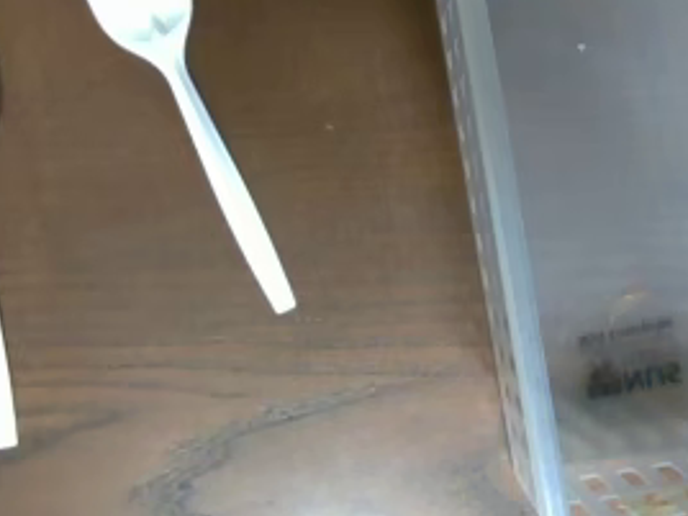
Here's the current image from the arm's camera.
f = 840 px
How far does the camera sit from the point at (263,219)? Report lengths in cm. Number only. 31.6
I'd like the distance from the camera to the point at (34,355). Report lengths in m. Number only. 0.312
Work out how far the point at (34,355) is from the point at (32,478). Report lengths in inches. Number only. 1.8
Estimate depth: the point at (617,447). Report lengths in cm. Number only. 32.6
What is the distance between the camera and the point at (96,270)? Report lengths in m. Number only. 0.313
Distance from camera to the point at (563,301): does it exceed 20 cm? yes
